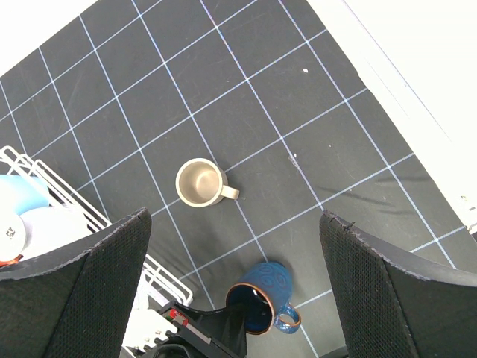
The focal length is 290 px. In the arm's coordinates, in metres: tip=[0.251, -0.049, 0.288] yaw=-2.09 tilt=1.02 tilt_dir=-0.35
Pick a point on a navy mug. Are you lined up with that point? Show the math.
Navy mug: at (267, 293)
Spot straight below the gripper: (289, 215)
Offset right in the picture ≈ -0.019 m
Offset up in the picture ≈ -0.088 m
Picture right, in the arm's axes = (cos(yaw), sin(yaw)) = (cos(-2.09), sin(-2.09)) = (-0.496, -0.868)
Picture up, in the arm's axes = (-sin(yaw), cos(yaw)) = (0.868, -0.496)
Move = offset right × picture right + offset up × picture up = -0.019 × (-0.496, -0.868) + (-0.088) × (0.868, -0.496) = (-0.067, 0.060) m
Target = tip + move = (0.251, -0.049) + (-0.067, 0.060) = (0.184, 0.011) m
Distance to move = √((-0.067)² + 0.060²) = 0.090 m
Lined up (within 0.02 m)? 0.090 ≥ 0.02, so no
